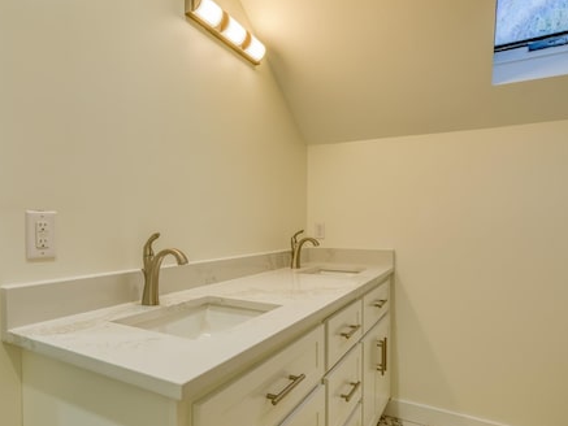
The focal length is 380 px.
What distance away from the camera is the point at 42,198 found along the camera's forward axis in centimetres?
87

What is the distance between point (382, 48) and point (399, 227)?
93cm

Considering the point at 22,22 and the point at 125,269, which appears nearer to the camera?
the point at 22,22

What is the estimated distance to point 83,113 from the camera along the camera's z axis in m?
0.98

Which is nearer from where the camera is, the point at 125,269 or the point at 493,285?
the point at 125,269

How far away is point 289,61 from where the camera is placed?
6.47ft

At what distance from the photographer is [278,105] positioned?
6.82 feet

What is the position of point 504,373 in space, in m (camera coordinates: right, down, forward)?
(1.07, 0.79, 1.98)

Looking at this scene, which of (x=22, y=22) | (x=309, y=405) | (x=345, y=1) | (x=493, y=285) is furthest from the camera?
(x=493, y=285)

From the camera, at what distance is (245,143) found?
1.75 metres

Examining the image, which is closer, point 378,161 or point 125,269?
point 125,269

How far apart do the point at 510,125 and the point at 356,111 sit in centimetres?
72

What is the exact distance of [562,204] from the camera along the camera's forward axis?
190 centimetres

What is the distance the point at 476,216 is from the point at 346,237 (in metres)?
0.67

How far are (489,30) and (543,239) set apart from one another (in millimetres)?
982

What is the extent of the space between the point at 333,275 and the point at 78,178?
50.5 inches

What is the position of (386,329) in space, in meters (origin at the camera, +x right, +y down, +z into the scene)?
(0.52, 0.60, 2.02)

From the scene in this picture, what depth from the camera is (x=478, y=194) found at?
2.03m

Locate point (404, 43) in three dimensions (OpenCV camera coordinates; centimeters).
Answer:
(53, -76, 181)

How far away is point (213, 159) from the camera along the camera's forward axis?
152 cm

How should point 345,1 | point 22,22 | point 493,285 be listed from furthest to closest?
1. point 493,285
2. point 345,1
3. point 22,22

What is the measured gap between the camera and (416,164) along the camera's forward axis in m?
2.16

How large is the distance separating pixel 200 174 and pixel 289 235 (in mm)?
867
